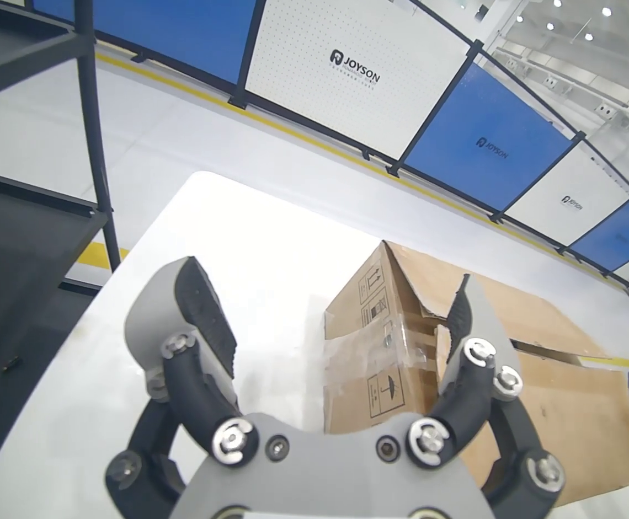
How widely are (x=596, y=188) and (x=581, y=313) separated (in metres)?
1.39

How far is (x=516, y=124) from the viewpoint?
2118mm

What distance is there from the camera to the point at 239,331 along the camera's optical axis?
33.1 cm

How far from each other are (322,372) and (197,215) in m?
0.30

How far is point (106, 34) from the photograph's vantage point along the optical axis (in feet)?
5.86

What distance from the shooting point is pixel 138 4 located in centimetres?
166.8

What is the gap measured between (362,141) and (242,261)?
2214 mm

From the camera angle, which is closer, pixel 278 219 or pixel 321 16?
pixel 278 219

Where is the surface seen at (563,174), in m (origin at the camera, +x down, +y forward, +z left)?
(-0.882, 2.413, -2.540)

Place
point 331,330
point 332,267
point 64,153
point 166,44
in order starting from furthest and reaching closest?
point 166,44 → point 64,153 → point 332,267 → point 331,330

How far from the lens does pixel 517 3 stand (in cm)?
313.8

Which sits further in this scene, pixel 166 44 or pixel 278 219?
pixel 166 44

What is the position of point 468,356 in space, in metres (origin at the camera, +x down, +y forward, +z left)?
(0.030, 0.078, -0.048)

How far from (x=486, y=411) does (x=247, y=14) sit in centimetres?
237.7

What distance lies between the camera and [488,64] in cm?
183.3

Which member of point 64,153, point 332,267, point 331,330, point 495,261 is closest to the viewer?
point 331,330

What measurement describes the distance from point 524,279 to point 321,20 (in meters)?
2.66

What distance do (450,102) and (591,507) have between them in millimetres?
2473

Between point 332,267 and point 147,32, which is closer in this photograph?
point 332,267

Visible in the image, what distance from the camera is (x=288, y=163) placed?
1864mm

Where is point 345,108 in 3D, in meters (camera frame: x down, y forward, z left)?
(-1.213, 2.090, -0.248)

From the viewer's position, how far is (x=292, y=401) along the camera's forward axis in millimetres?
302

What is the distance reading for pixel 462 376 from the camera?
74mm
